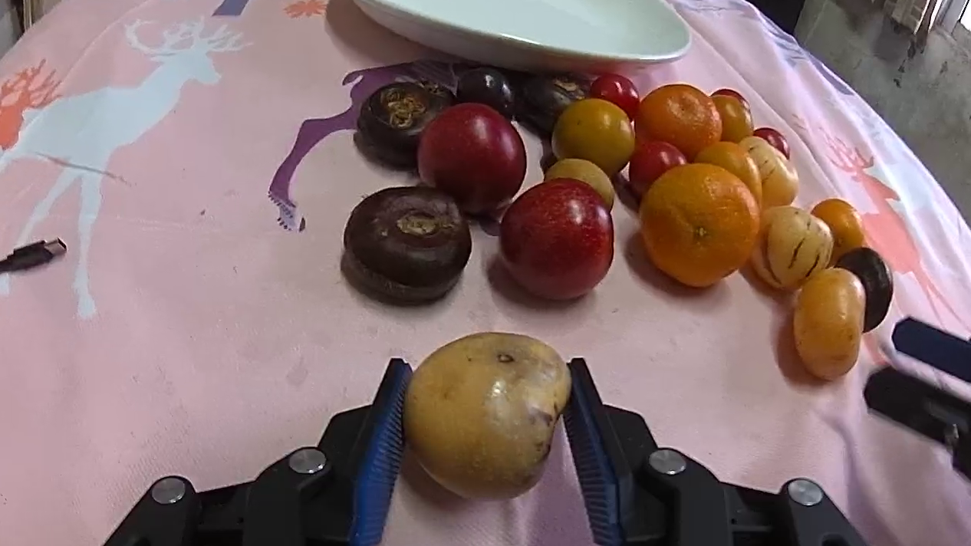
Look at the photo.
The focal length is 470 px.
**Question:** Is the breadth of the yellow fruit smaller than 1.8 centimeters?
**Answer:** no

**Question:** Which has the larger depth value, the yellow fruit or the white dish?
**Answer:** the white dish

